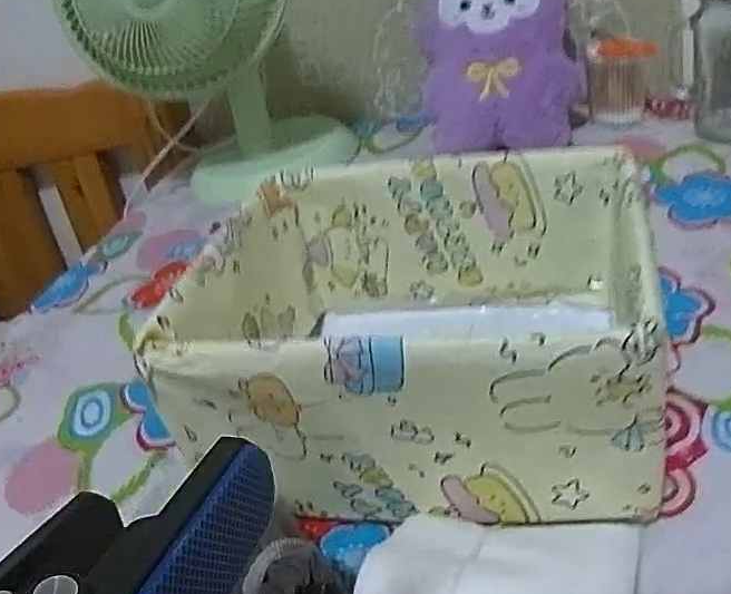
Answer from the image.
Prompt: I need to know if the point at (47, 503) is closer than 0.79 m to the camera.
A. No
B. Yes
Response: B

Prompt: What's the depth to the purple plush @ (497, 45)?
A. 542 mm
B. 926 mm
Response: A

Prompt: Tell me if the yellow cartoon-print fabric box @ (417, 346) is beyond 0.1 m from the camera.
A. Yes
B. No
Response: A

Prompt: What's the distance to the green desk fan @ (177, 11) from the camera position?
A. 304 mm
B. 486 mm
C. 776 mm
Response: B

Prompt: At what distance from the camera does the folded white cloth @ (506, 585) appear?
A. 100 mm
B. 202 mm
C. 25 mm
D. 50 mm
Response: B

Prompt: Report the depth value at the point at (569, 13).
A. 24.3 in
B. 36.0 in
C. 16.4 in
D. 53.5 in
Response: A

